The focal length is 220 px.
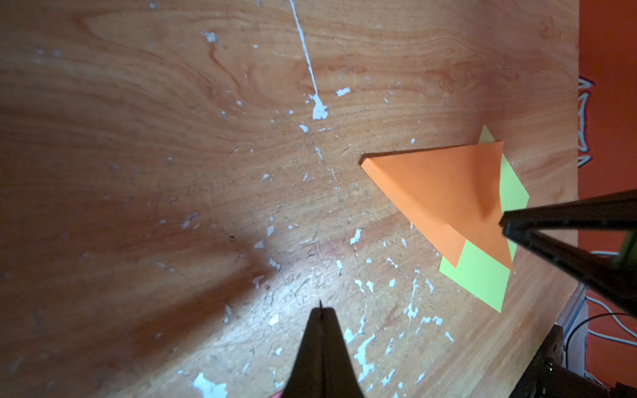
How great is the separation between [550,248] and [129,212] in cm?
24.3

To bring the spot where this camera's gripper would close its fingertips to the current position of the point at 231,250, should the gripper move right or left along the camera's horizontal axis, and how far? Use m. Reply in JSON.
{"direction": "left", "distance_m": 0.041}

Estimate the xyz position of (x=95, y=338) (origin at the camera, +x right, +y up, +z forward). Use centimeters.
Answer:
(-8.2, -4.9, 8.1)

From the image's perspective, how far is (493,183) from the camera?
0.784 feet

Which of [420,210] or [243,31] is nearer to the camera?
[243,31]

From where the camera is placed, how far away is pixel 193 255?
96mm

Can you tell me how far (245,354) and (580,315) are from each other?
0.676 m

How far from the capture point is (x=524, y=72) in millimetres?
272

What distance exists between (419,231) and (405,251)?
0.021 metres

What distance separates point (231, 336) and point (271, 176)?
0.074 metres

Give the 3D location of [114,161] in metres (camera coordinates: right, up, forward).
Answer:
(-0.075, 0.011, 0.081)

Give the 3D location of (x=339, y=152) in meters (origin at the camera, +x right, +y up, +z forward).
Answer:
(0.011, 0.024, 0.133)

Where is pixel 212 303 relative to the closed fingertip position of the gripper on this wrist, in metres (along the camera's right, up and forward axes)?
(-0.049, 0.004, 0.005)

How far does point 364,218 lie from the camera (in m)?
0.145

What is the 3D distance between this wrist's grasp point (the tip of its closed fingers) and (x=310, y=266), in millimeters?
34

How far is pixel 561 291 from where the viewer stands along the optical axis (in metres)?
0.399

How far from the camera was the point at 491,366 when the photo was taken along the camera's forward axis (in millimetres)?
257

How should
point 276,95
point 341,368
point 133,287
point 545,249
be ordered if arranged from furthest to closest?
point 545,249 → point 276,95 → point 133,287 → point 341,368

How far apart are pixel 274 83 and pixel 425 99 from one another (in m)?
0.122

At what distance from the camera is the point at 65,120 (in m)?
0.074

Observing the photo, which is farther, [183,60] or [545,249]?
[545,249]

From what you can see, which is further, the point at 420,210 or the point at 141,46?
the point at 420,210

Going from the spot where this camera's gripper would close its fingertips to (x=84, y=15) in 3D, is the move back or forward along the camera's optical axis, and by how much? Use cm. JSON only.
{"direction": "back", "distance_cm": 2.1}

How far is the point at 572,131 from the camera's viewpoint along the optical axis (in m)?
0.390

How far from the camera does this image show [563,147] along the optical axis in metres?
0.365

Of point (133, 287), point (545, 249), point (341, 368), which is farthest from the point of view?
point (545, 249)

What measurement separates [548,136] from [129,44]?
47.3 cm
